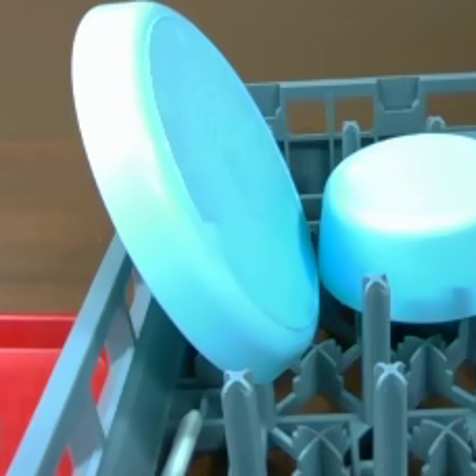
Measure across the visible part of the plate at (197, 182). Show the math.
Real span ≈ 16.1 cm
Opposite edges: (112, 4), (281, 370)
Apparent span = √((281 − 112)² + (370 − 4)²) = 403 px
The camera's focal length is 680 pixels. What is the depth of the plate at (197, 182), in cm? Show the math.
Depth = focal length × real span / apparent span = 680 × 16.1 / 403 = 27.2 cm
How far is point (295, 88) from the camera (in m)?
0.467
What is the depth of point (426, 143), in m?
0.369
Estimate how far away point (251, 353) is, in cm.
25.4
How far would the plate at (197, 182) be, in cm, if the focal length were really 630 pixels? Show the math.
Depth = focal length × real span / apparent span = 630 × 16.1 / 403 = 25.2 cm
